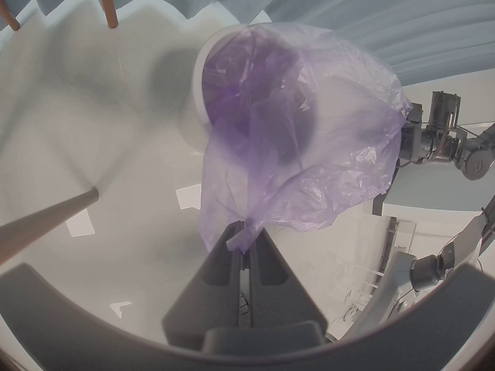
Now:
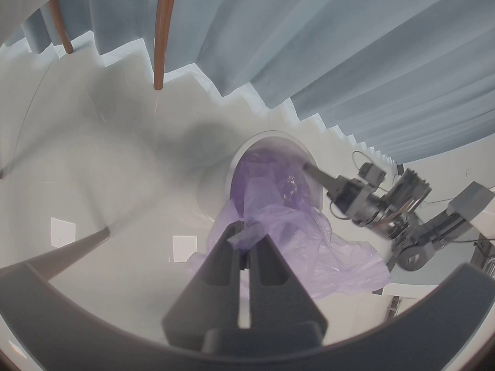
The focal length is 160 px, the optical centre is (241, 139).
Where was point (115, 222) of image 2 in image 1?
[101, 180]
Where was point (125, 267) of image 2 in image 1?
[125, 224]
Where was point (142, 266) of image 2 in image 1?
[141, 218]
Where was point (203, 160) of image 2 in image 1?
[179, 90]
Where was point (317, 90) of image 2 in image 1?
[295, 0]
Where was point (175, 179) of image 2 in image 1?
[152, 117]
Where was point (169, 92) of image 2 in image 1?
[127, 28]
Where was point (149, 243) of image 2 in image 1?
[142, 192]
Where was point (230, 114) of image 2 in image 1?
[200, 37]
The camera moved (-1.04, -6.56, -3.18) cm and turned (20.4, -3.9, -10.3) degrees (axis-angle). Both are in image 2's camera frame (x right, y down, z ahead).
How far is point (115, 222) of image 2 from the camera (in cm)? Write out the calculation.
In image 1: (101, 180)
Lens distortion: too large to triangulate
Depth ≈ 28.7 cm
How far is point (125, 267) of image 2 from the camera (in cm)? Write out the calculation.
In image 1: (125, 224)
Lens distortion: too large to triangulate
Depth ≈ 25.9 cm
